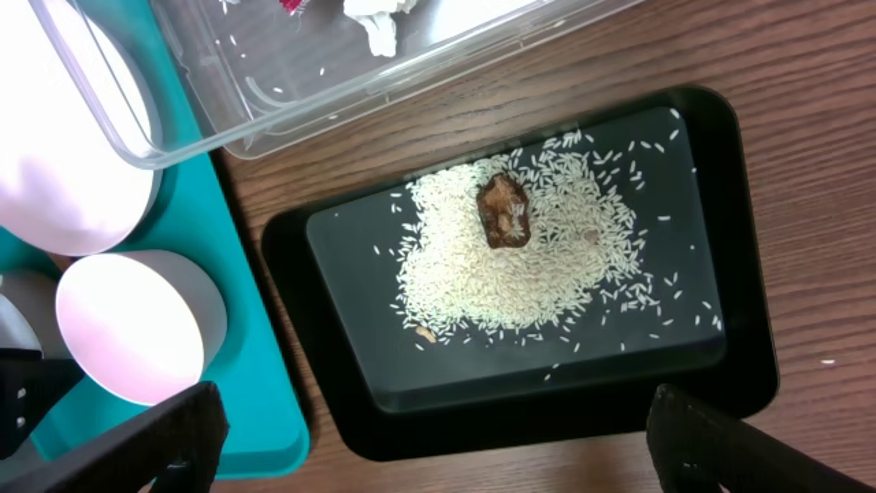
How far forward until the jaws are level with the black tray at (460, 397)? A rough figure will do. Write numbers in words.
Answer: eighteen centimetres
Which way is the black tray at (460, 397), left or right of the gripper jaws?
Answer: right
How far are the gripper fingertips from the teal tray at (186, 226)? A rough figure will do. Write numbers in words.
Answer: thirty-one centimetres
